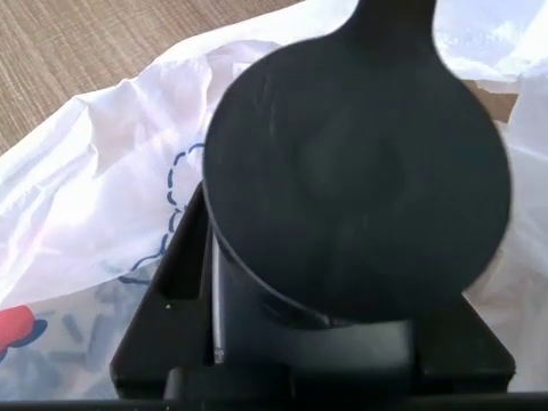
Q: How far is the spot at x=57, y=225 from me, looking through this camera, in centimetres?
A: 12.4cm.
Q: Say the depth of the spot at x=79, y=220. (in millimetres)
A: 129mm.
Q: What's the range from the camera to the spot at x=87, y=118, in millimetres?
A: 132mm.
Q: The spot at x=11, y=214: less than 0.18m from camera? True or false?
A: True.
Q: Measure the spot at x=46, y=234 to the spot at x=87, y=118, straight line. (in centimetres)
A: 4.4cm.
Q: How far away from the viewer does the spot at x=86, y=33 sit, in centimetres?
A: 19.6cm.
